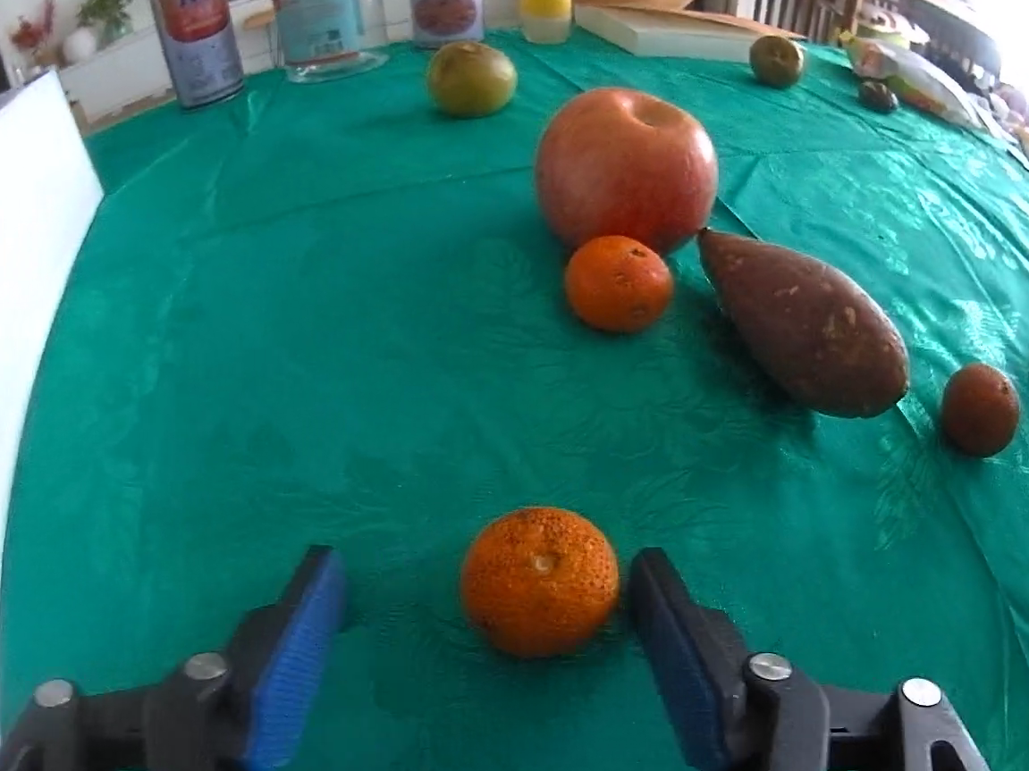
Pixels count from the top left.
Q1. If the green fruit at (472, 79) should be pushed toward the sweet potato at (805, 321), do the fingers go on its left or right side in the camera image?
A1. left

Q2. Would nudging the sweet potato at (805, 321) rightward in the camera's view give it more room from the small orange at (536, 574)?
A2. yes

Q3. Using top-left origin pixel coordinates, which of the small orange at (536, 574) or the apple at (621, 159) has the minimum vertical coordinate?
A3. the apple

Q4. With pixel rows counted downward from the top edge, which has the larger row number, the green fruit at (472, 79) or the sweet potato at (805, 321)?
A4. the sweet potato

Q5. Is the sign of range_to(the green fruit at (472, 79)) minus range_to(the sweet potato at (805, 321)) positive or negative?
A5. positive

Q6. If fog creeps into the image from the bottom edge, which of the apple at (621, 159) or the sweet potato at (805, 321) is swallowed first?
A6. the sweet potato

